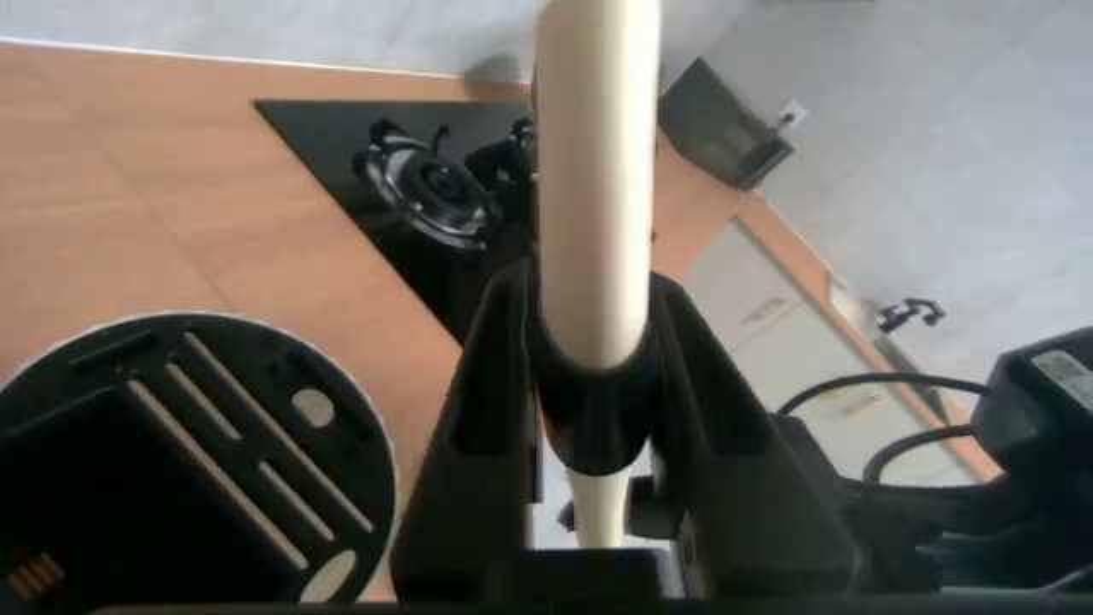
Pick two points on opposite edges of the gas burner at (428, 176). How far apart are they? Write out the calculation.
Physical span ~ 19.1 cm
Opposite edges: (373, 124), (486, 231)
Span in the image = sqrt((486 - 373)**2 + (231 - 124)**2) = 156 px
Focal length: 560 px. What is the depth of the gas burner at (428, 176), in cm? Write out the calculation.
Distance from the camera = focal length * physical span / span in the image = 560 * 19.1 / 156 = 68.6 cm
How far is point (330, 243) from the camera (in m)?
0.560
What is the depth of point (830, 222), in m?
1.561
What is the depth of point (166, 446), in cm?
19.7
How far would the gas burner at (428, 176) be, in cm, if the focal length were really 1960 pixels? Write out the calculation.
Distance from the camera = focal length * physical span / span in the image = 1960 * 19.1 / 156 = 240.0 cm
